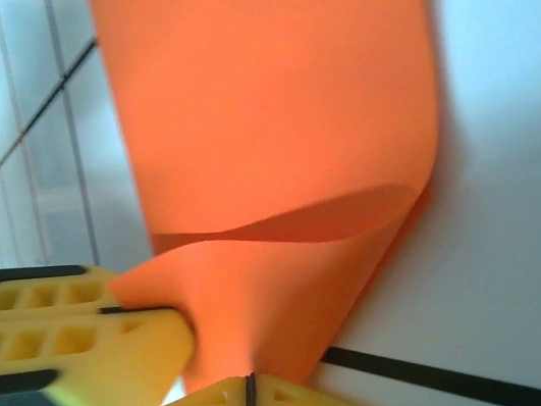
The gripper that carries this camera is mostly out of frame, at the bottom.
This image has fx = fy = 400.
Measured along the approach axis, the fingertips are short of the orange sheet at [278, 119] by 0.6 inches.
